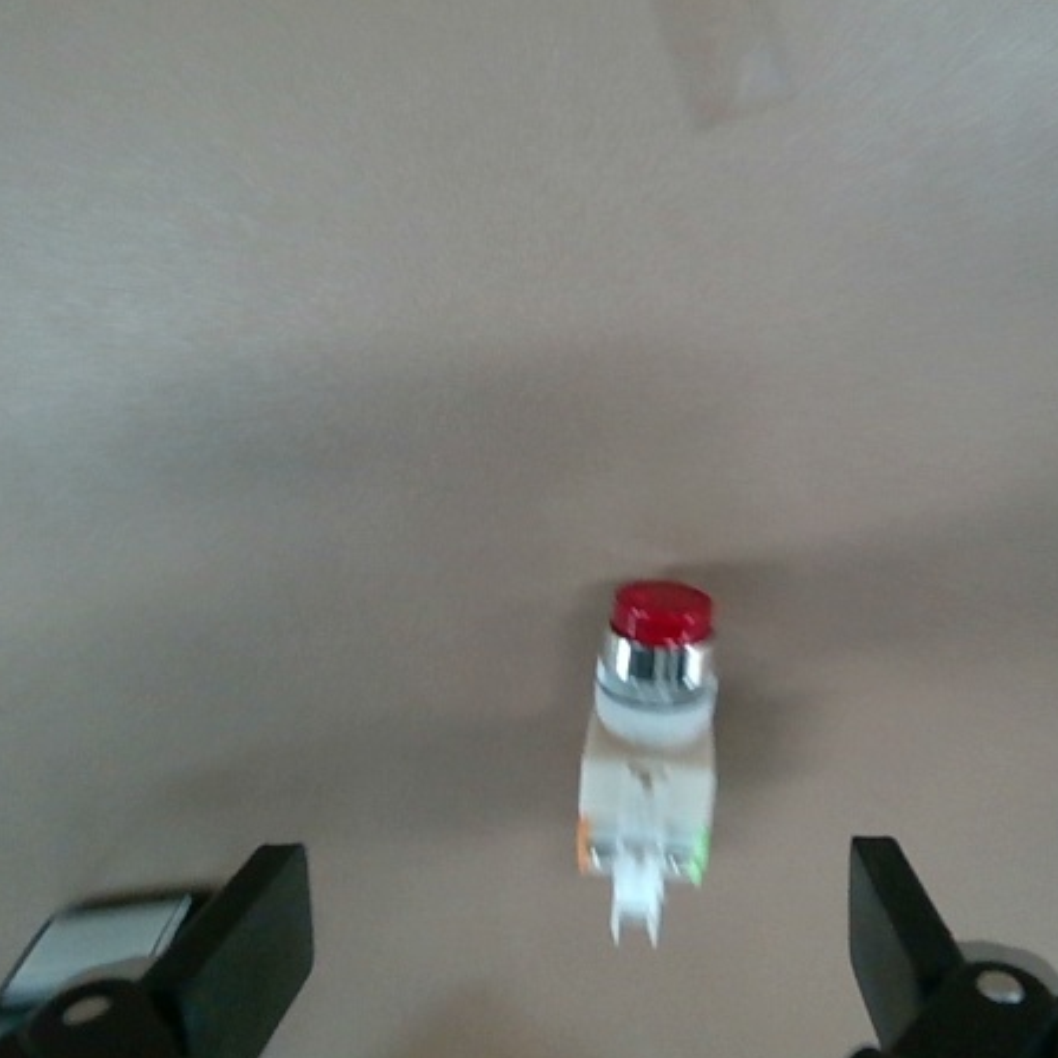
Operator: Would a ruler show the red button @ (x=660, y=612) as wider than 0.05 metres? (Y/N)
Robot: N.
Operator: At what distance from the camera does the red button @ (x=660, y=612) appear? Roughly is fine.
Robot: 22 centimetres.
